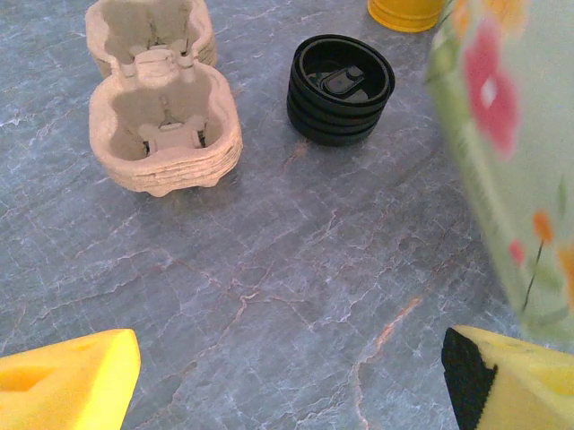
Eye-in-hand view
Which is further off, point x=334, y=52 or point x=397, y=353? Tell me briefly.
Farther: point x=334, y=52
how far is it point x=397, y=353 to the table near x=291, y=381
Measure in cm. Tell me briefly.
About 7.9 cm.
What distance separates point x=93, y=218 from the camera (cm)? Tell me briefly.
29.1 cm, roughly.
Next: depth of point x=189, y=249 minus depth of the table near x=291, y=381. Measure in cm. Tell me briefly.
It's 4.2 cm farther away.
Where along the depth axis is point x=206, y=306, counting from the camera (cm)? Tell me briefly.
Looks like 26.1 cm.
